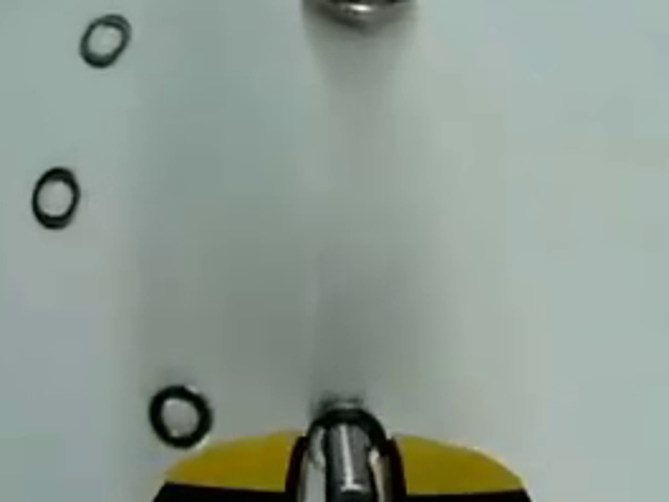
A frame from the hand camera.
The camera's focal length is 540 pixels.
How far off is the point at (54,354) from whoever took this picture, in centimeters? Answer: 14.7
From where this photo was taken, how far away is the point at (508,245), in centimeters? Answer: 15.1
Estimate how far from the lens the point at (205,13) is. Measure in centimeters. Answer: 15.5
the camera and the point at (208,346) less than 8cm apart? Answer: Nope.
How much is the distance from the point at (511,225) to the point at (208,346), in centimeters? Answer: 9.4
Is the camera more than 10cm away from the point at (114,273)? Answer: Yep.
